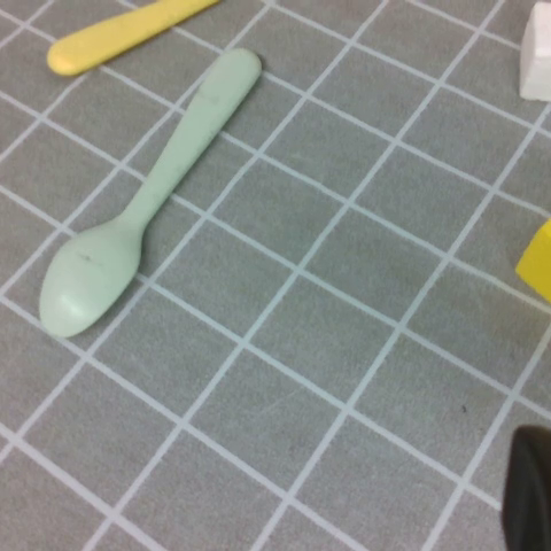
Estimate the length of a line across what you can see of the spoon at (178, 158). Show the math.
Real span ≈ 15.8 cm
Edge pixels: (45, 330), (257, 57)
Apparent span = √((257 − 45)² + (330 − 57)²) = 346 px
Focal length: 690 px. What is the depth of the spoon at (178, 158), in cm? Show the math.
Depth = focal length × real span ÷ apparent span = 690 × 15.8 ÷ 346 = 31.5 cm
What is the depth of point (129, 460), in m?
0.258
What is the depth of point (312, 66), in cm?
33.7
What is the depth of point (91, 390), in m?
0.271
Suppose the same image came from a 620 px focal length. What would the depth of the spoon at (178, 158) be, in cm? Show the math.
Depth = focal length × real span ÷ apparent span = 620 × 15.8 ÷ 346 = 28.3 cm
